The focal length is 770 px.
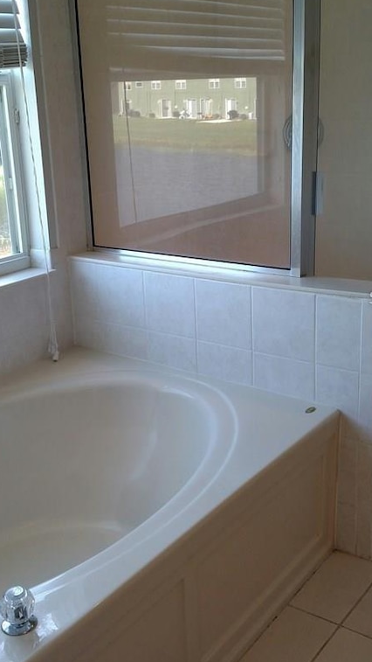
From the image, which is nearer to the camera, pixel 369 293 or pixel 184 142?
pixel 369 293

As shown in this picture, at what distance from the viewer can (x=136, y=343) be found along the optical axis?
2.77 metres

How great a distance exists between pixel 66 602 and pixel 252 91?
207cm

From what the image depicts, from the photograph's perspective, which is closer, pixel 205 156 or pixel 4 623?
pixel 4 623

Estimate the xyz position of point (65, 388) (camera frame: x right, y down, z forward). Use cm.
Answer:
(-41, 20, 261)

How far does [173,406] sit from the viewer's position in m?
2.51

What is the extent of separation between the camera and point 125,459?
2.58 m

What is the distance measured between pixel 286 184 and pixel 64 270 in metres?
0.88

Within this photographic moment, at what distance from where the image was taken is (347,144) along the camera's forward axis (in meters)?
2.78

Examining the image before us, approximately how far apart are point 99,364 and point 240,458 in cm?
84

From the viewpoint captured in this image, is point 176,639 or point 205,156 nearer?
point 176,639

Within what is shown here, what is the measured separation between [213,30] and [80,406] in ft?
5.15

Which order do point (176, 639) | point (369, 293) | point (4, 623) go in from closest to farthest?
point (4, 623), point (176, 639), point (369, 293)

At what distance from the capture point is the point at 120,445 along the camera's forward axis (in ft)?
8.53

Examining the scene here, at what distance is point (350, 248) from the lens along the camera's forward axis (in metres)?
2.82

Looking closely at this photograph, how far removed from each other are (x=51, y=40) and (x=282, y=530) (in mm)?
1785

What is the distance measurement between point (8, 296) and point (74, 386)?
1.26ft

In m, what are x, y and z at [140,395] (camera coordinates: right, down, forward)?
(-0.16, 0.22, 2.60)

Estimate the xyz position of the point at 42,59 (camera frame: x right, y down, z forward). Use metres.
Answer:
(-0.50, -0.94, 2.60)

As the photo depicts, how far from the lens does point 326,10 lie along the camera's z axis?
2384mm

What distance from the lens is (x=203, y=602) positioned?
1.91 m

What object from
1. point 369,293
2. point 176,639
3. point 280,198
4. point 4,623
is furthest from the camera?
point 280,198

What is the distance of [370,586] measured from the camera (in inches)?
92.0
